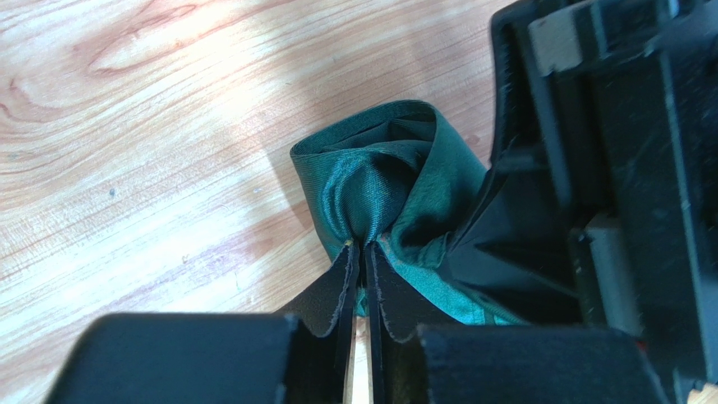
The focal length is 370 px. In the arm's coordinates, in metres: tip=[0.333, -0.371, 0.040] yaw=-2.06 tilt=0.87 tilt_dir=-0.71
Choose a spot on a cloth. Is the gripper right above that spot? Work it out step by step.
Cloth: pixel (390, 169)
Spot straight below the gripper: (349, 243)
Offset right in the picture ≈ 0.011 m
Offset up in the picture ≈ 0.034 m
Picture right, in the arm's axes = (cos(yaw), sin(yaw)) = (cos(-2.06), sin(-2.06)) = (-0.470, -0.883)
Picture up, in the arm's axes = (-sin(yaw), cos(yaw)) = (0.883, -0.470)
Move = offset right * picture right + offset up * picture up = 0.011 * (-0.470, -0.883) + 0.034 * (0.883, -0.470) = (0.025, -0.026) m
Goal = tip + move = (0.333, -0.371) + (0.025, -0.026) = (0.358, -0.397) m
Length of the move = sqrt(0.025^2 + (-0.026)^2) = 0.036 m
Lined up (within 0.02 m)? 0.036 >= 0.02, so no
